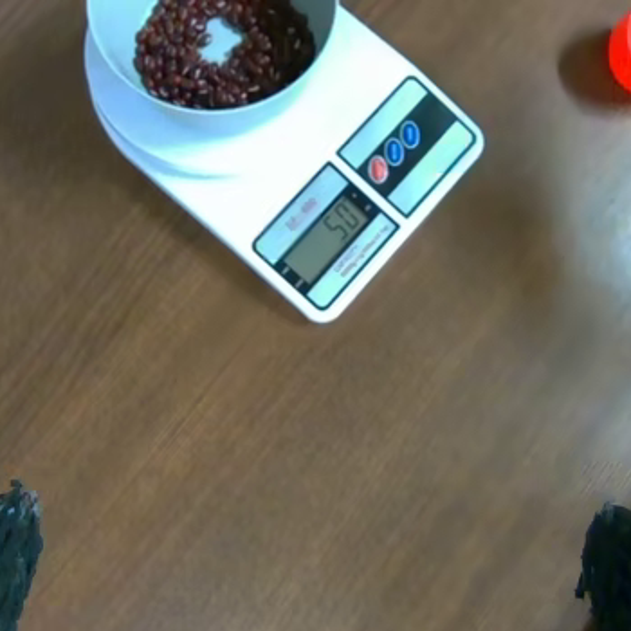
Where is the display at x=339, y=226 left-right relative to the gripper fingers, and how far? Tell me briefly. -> Maybe 10 mm right.
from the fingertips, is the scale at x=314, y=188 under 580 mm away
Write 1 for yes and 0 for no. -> 1
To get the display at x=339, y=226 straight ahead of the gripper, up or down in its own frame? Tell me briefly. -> Go down.
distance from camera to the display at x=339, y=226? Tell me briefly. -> It's 332 mm away.
